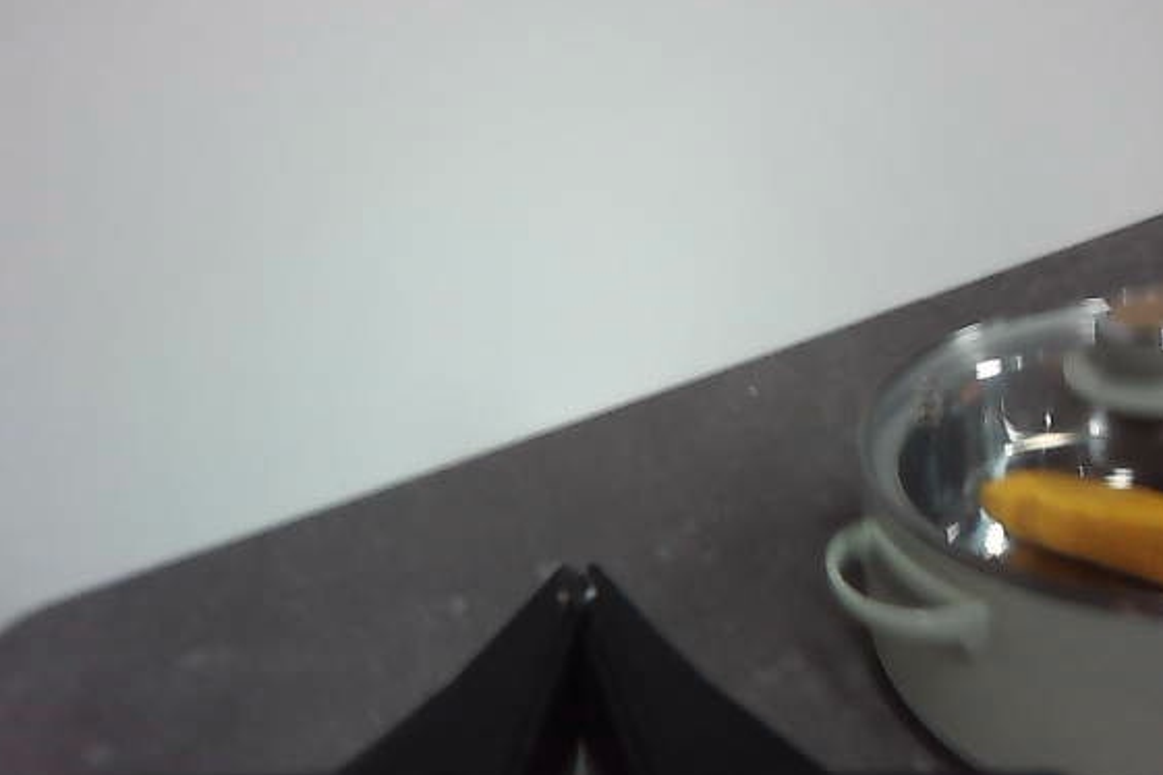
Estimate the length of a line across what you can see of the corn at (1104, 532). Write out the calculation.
Physical span ≈ 3.9 cm
Endpoints: (1098, 567), (1112, 487)
Span in pixels = √((1112 - 1098)² + (567 - 487)²) = 81 px
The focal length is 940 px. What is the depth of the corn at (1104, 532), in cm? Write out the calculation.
Depth = focal length × physical span / span in pixels = 940 × 3.9 / 81 = 45.3 cm
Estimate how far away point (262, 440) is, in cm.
77.5
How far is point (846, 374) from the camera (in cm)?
78.9
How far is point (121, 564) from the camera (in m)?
0.79
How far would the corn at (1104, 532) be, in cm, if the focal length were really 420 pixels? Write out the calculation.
Depth = focal length × physical span / span in pixels = 420 × 3.9 / 81 = 20.2 cm
